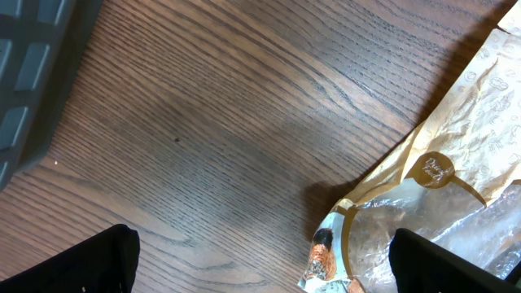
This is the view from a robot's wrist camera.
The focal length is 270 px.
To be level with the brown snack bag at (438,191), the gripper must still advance 6 cm.
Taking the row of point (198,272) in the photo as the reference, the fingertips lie above it.
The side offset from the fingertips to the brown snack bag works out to 11 cm right.
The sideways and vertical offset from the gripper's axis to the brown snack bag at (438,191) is 11 cm right and 2 cm down.
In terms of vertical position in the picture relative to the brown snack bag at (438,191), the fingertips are further down.
